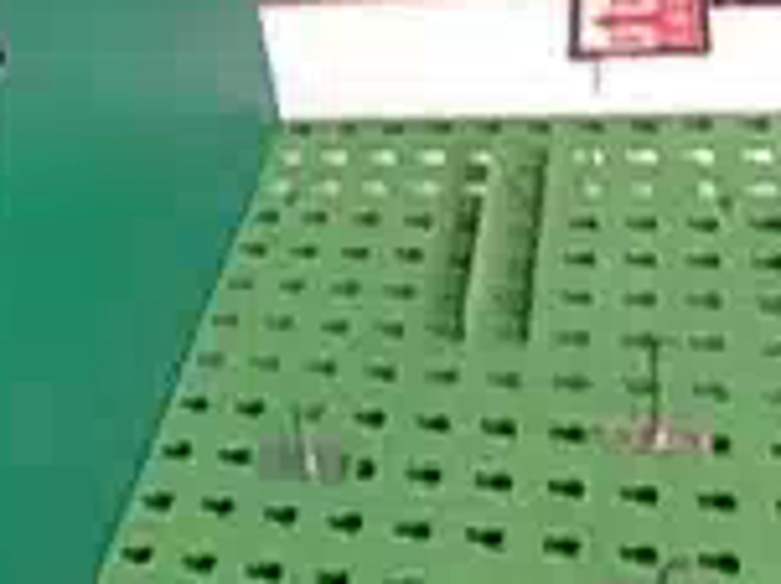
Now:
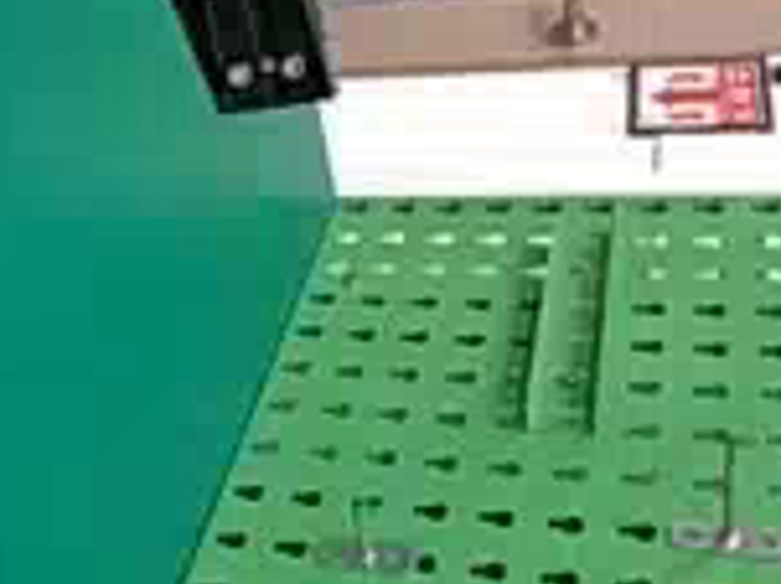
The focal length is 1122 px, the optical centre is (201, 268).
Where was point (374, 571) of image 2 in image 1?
[316, 476]
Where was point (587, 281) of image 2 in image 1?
[524, 198]
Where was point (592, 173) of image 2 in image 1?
[532, 95]
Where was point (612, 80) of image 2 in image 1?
[554, 4]
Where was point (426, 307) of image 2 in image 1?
[368, 224]
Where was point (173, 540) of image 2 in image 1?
[121, 450]
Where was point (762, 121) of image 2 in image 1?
[699, 43]
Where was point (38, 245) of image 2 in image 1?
out of view
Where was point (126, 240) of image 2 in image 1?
[68, 153]
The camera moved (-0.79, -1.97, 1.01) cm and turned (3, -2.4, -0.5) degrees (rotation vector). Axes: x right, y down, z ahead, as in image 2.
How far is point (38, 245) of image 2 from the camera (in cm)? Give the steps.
Match in image 1: out of view, so can't triangulate
Estimated depth ≈ 67.6 cm
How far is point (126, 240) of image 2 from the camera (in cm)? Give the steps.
Match in image 1: (68, 153)
Lens distortion: small
Corrected for the turn = (68, 153) rotated by (-3, 2.4, 0.5) degrees = (117, 212)
Disparity in y = 212 - 240 = -28 px
Pixels from centre = 212 - 268 = -56 px
Depth = (focal length · move down - pixels from centre · move ahead) / disparity = (1122 · (-1.97) - (-56) · 1.01) / (-28) = (-2210.34 - (-56.56)) / (-28) = -2153.78 / (-28) = 76.9 cm
